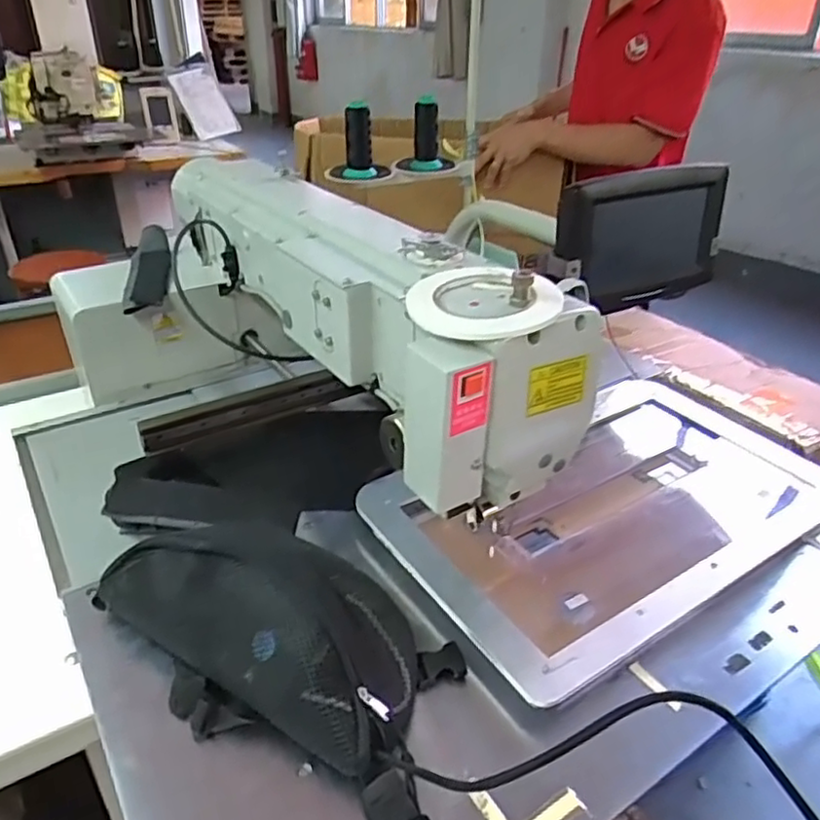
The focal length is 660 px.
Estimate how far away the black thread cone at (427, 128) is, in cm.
121.6
